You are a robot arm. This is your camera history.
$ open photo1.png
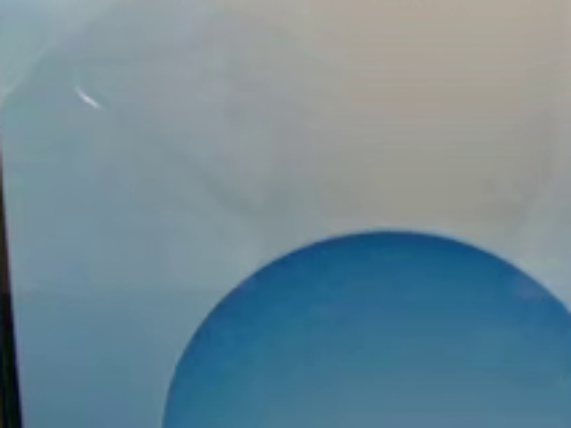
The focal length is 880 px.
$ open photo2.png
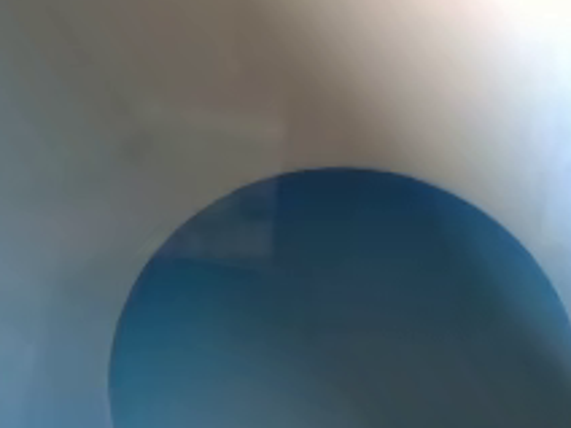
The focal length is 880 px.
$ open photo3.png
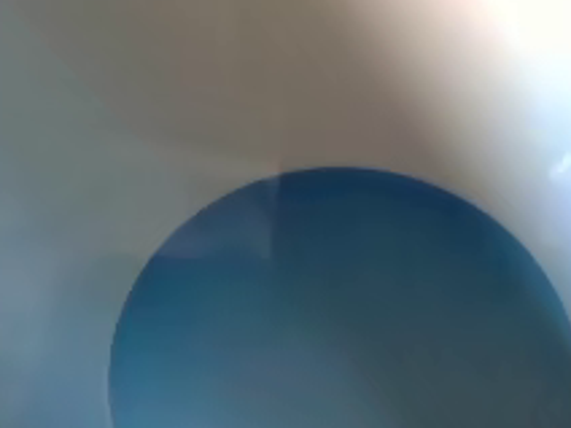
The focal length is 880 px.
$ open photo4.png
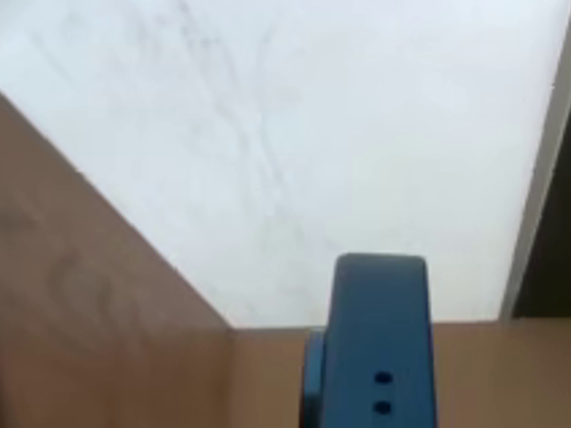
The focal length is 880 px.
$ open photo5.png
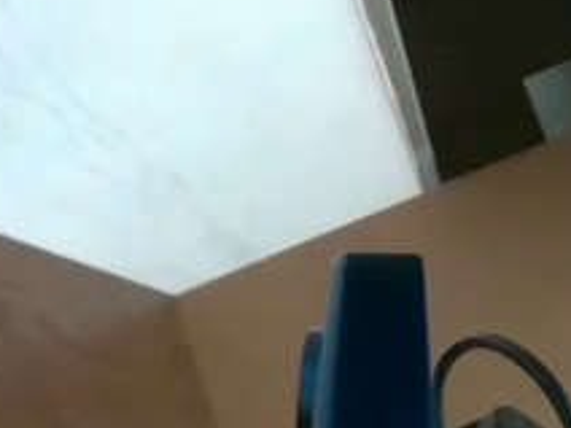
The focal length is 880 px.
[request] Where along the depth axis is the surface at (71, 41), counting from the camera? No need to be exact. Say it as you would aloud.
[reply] Fifty-four centimetres.
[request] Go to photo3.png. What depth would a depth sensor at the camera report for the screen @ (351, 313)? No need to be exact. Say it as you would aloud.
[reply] Eight centimetres.
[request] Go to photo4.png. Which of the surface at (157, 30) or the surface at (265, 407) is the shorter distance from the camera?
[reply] The surface at (157, 30).
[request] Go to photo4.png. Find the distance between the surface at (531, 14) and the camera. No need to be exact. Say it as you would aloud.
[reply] Forty-nine centimetres.
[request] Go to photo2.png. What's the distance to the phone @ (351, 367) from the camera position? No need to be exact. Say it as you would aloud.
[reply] Eight centimetres.
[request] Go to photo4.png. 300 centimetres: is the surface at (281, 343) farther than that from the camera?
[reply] No.
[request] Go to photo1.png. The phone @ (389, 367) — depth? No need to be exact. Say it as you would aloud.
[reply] Eight centimetres.
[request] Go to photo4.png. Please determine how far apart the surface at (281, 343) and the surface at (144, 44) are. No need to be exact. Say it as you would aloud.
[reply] Seventy-one centimetres.
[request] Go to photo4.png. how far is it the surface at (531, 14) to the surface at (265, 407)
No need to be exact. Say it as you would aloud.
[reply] Seventy-eight centimetres.
